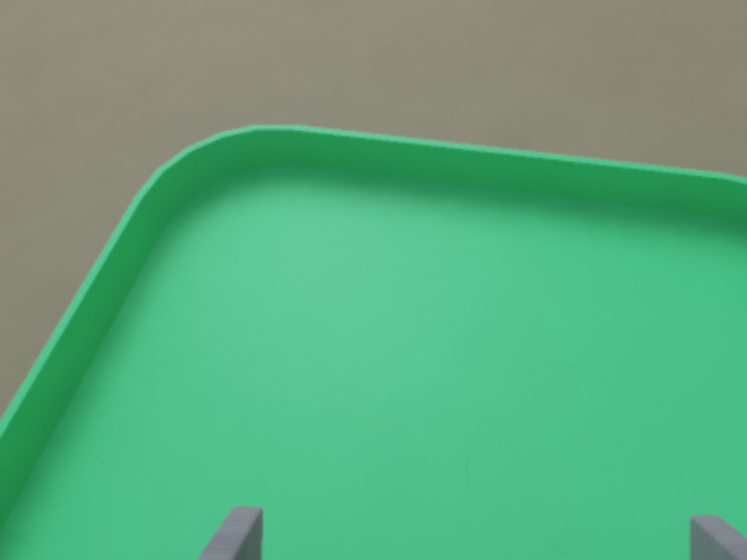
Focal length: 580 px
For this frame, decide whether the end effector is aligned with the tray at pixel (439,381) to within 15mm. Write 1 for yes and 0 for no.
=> 0
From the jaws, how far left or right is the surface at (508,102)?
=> right 37mm
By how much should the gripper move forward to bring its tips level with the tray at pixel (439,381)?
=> 66mm
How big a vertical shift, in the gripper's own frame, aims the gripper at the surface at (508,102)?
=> up 155mm
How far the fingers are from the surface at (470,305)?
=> 99mm
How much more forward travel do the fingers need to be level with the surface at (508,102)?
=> 155mm
